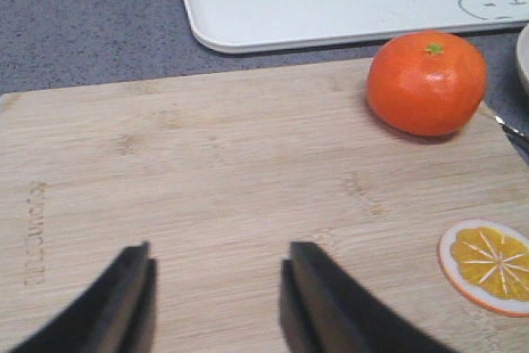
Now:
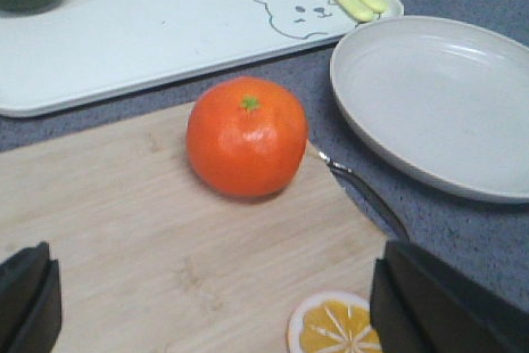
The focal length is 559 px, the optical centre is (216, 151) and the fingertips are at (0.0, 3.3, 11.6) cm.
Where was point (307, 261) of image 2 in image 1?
[468, 195]
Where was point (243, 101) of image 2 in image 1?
[428, 46]
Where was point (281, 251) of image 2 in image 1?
[443, 183]
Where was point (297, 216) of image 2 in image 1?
[463, 160]
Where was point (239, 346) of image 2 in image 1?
[393, 242]
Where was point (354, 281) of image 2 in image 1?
[512, 220]
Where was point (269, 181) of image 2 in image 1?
[441, 121]
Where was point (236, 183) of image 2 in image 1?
[409, 120]
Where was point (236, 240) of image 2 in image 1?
[400, 168]
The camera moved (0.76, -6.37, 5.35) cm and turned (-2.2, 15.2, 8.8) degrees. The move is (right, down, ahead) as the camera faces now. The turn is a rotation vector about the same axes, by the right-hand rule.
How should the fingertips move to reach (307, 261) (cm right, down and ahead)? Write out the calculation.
Same point in image 1: (468, 195)
Lens distortion: small
Without the rotation = (468, 195) rotated by (2.2, -15.2, -8.8) degrees = (307, 146)
Parallax in y = 146 - 261 = -115 px
Pixels from centre = 146 - 151 = -5 px
Depth = (focal length * move down - pixels from centre * move ahead) / parallax = (559 * (-6.37) - (-5) * 5.35) / (-115) = (-3560.83 - (-26.75)) / (-115) = -3534.08 / (-115) = 30.7 cm
Right of the camera = (x - centre x) * depth / focal length = (307 - 216) * 30.7 / 559 = 5.0 cm
Down from the camera = (y - centre y) * depth / focal length = (261 - 151) * 30.7 / 559 = 6.0 cm
From the fingertips = (right, down, depth) - fingertips = (5.0, 6.0, 30.7) - (0.0, 3.3, 11.6) = (5.0, 2.7, 19.1) cm
If I closed now, would that point be between the fingertips? no
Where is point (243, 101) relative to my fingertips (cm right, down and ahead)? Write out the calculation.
Same point in image 1: (428, 46)
Lens distortion: small
Without the rotation = (428, 46) rotated by (2.2, -15.2, -8.8) degrees = (253, 12)
Parallax in y = 12 - 101 = -89 px
Pixels from centre = 12 - 151 = -139 px
Depth = (focal length * move down - pixels from centre * move ahead) / parallax = (559 * (-6.37) - (-139) * 5.35) / (-89) = (-3560.83 - (-743.65)) / (-89) = -2817.18 / (-89) = 31.7 cm
Right of the camera = (x - centre x) * depth / focal length = (243 - 216) * 31.7 / 559 = 1.5 cm
Down from the camera = (y - centre y) * depth / focal length = (101 - 151) * 31.7 / 559 = -2.8 cm
From the fingertips = (right, down, depth) - fingertips = (1.5, -2.8, 31.7) - (0.0, 3.3, 11.6) = (1.5, -6.1, 20.1) cm
If I closed now, would that point be between the fingertips? no
